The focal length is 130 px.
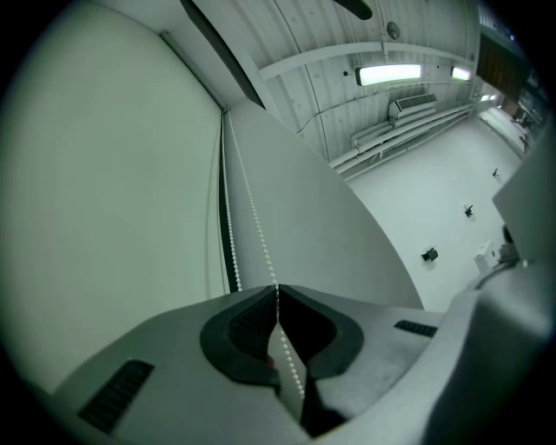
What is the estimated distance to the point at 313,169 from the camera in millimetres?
237

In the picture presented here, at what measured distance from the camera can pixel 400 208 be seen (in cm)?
162.3

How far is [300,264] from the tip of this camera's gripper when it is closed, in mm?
78

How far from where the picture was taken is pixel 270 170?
28.8 cm

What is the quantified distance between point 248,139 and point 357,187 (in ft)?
7.016

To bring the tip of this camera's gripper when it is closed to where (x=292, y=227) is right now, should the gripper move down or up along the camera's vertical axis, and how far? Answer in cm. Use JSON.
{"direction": "up", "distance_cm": 4.5}

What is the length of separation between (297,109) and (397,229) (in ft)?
7.032

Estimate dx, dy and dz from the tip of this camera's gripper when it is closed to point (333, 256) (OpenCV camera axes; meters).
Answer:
(0.066, -0.006, 0.058)

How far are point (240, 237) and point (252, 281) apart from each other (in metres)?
0.087

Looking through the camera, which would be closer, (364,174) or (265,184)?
(265,184)

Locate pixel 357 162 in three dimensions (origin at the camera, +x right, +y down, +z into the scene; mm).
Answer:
(1173, -881, 1685)

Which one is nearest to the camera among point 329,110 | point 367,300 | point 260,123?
point 367,300

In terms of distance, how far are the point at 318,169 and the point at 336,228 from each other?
0.396ft

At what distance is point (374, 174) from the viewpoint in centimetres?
189.9

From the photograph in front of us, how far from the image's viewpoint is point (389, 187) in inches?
69.26

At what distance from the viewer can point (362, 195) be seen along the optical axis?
1908 mm

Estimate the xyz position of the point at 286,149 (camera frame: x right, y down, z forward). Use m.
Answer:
(0.019, -0.179, 0.296)

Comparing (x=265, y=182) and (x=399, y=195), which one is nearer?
(x=265, y=182)

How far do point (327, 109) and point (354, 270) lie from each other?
6.351 feet

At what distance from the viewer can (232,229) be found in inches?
10.39

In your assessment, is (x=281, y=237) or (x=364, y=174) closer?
(x=281, y=237)

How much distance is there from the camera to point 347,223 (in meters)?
0.176

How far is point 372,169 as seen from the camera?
6.324ft

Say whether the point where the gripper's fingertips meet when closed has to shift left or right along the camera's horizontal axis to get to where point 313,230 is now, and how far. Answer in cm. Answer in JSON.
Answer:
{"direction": "right", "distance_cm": 4.5}

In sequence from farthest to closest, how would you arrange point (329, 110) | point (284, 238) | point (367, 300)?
1. point (329, 110)
2. point (284, 238)
3. point (367, 300)

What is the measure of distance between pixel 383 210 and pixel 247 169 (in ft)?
7.285

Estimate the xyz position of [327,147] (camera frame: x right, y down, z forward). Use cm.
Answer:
(73.2, -113.0, 175.8)
